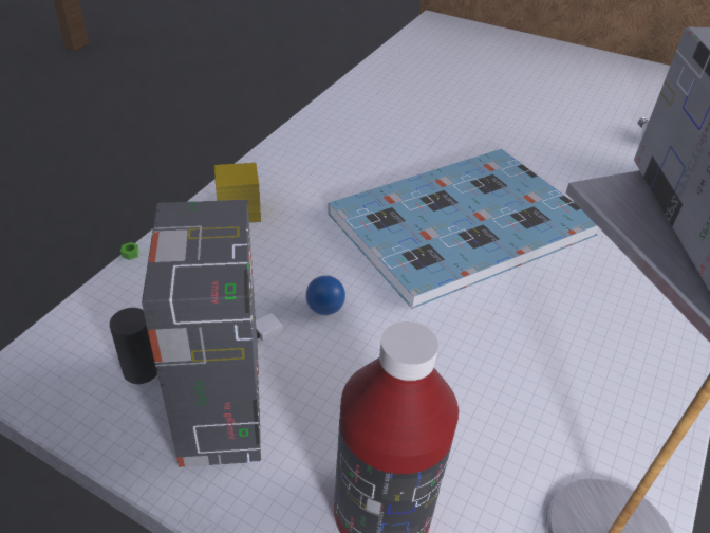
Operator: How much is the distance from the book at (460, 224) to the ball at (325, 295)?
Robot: Approximately 18.5 cm
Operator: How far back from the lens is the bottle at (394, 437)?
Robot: Approximately 36.5 cm
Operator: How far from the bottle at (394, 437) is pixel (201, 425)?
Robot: Approximately 15.9 cm
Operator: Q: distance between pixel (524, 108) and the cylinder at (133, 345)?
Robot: Approximately 63.5 cm
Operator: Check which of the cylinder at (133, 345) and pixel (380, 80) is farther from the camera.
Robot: Pixel (380, 80)
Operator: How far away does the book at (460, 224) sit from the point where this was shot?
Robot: Approximately 69.8 cm
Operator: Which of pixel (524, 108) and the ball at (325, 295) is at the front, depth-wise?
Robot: The ball at (325, 295)
